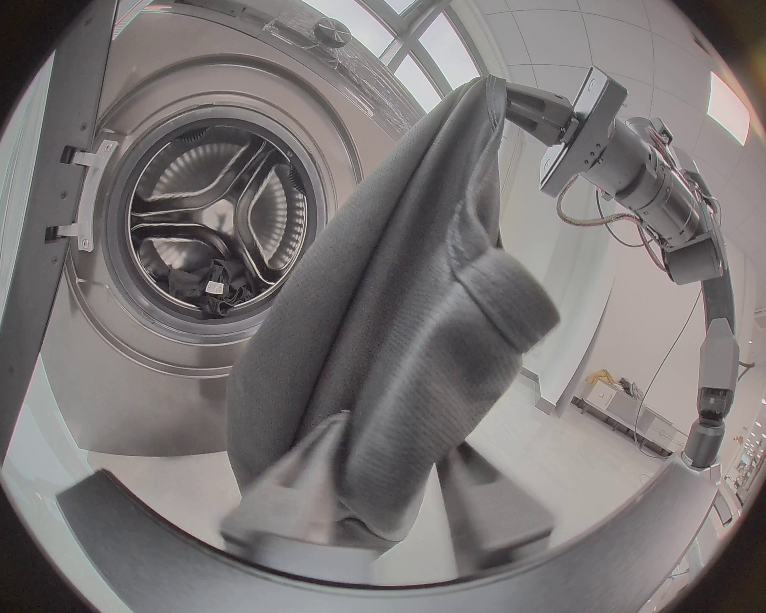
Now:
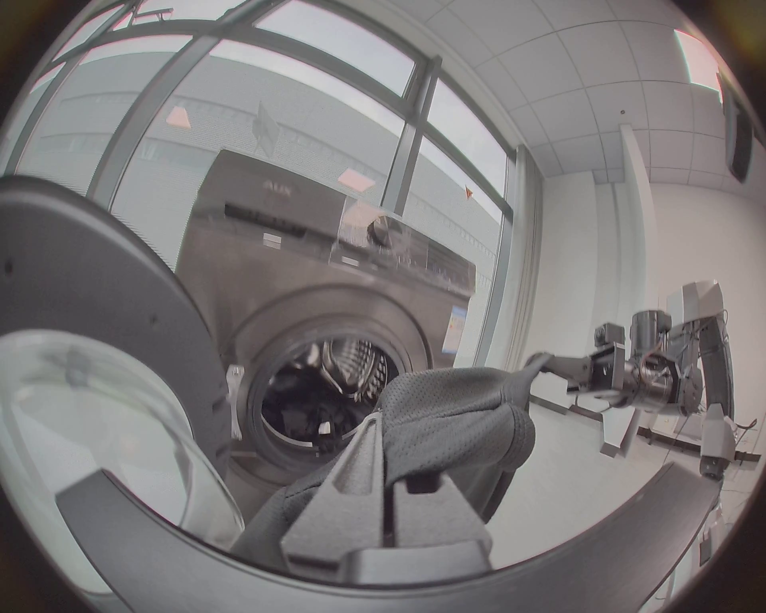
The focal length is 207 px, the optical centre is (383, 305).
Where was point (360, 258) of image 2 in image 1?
[295, 41]
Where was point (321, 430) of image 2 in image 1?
[209, 289]
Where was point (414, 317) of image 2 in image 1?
[347, 134]
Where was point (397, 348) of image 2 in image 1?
[318, 165]
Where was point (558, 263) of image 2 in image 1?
[519, 221]
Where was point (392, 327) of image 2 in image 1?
[316, 135]
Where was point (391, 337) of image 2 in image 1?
[313, 148]
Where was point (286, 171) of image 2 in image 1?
out of view
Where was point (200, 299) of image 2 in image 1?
out of view
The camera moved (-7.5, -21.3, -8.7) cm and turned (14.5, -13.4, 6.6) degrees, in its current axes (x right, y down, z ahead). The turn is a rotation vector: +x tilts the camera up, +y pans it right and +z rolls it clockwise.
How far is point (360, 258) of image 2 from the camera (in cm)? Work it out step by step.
Same point in image 1: (295, 41)
Lens distortion: too large to triangulate
Depth by eye ≈ 33.3 cm
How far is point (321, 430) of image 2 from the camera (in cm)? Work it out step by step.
Same point in image 1: (209, 289)
Lens distortion: too large to triangulate
Depth by eye ≈ 43.9 cm
